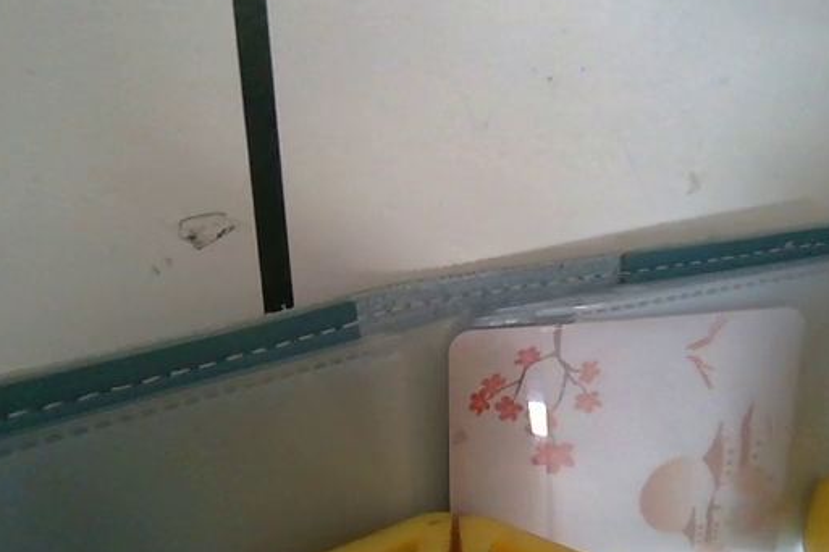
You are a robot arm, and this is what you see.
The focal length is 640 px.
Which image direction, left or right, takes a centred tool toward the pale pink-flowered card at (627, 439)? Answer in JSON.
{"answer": "right"}

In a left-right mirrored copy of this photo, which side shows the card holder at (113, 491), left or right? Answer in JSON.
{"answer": "right"}

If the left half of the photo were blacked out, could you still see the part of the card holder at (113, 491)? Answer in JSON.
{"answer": "no"}

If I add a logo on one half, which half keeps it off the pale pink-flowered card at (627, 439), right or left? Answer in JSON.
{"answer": "left"}

